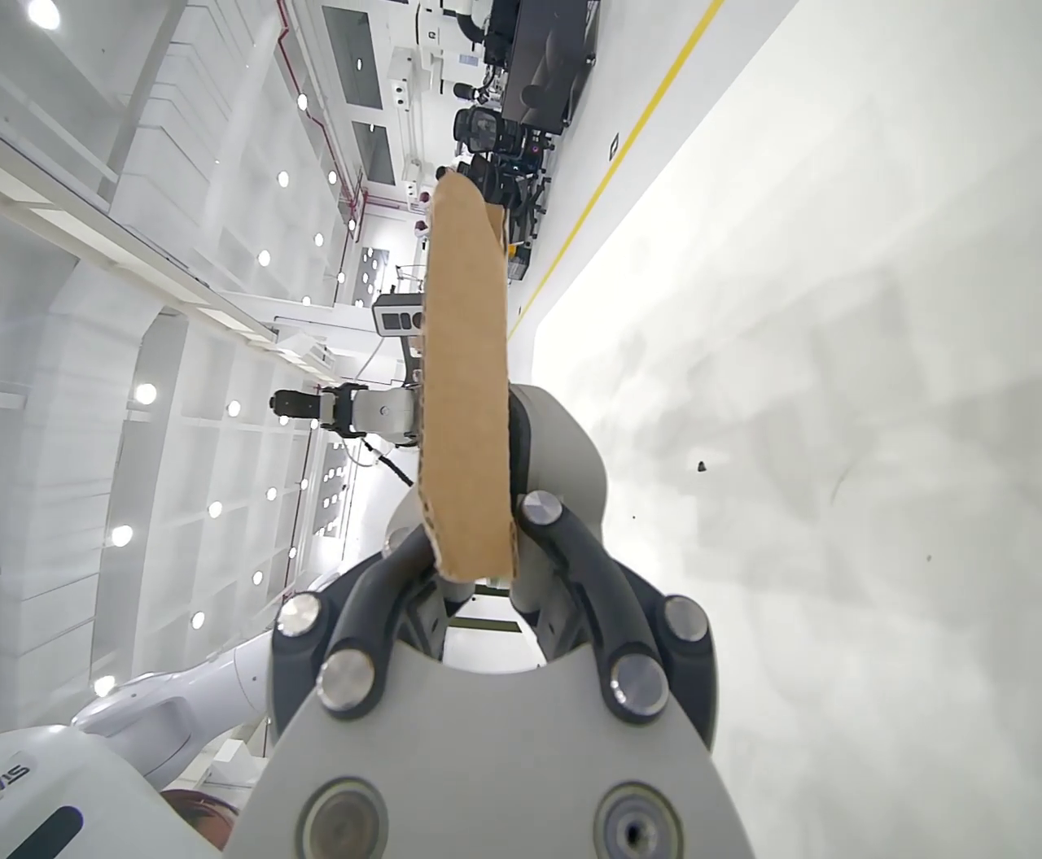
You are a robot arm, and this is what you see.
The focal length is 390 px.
Quick question, how long is the carton?
about 9.4 cm
width of the carton?
about 1.9 cm
Range to the carton?
about 8.5 cm
